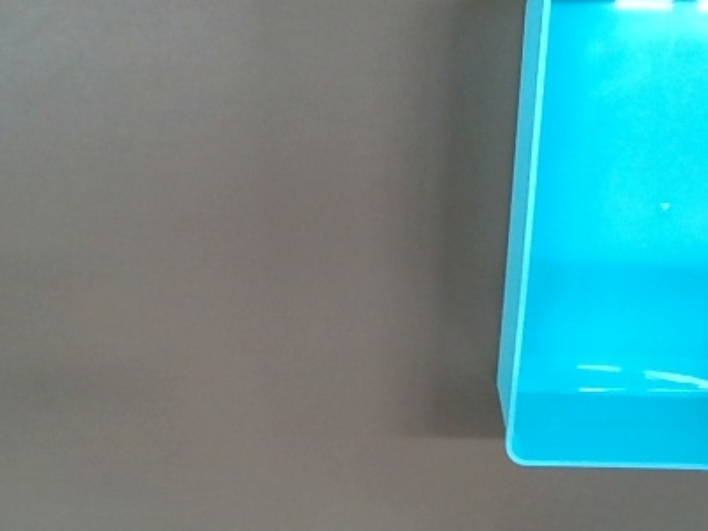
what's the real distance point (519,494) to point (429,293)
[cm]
19.4cm
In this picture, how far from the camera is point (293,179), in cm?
52.0cm
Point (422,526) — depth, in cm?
58.1cm
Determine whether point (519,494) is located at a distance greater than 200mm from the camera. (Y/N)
Y
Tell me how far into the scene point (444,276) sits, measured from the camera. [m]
0.532m
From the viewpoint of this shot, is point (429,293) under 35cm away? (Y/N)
N
